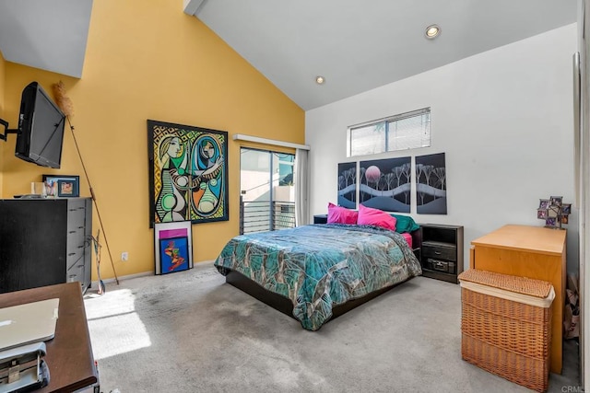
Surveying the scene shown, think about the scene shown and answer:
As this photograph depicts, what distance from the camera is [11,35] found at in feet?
7.79

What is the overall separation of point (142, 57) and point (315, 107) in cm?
310

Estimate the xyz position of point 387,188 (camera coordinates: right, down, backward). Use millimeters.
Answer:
(1494, -134, -4359)

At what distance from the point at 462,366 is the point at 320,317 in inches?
39.3

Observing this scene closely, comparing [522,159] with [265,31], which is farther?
[265,31]

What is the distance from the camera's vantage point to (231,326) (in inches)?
92.1

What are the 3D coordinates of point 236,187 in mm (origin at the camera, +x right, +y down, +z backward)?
(-1019, -161, -4707)

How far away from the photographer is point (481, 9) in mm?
2939

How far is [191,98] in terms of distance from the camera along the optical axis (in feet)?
13.8

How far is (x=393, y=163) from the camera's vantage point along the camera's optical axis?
428 cm

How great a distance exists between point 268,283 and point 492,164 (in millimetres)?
3060

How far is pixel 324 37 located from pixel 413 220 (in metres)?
2.94

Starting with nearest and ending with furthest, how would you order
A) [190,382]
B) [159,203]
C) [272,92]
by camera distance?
[190,382], [159,203], [272,92]

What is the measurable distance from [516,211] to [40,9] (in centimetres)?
490

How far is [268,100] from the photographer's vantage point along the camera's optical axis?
5.13 m

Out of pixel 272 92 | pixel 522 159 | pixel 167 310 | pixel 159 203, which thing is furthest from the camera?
pixel 272 92

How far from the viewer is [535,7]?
2795 millimetres

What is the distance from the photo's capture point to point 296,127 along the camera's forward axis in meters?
5.64

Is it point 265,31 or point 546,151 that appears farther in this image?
point 265,31

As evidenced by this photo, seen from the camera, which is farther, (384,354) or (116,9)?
(116,9)

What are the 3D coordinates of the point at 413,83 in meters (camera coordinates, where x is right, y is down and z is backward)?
(1.78, -1.71, -4.07)

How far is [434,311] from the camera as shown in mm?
2631

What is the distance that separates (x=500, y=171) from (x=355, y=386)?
3054 mm
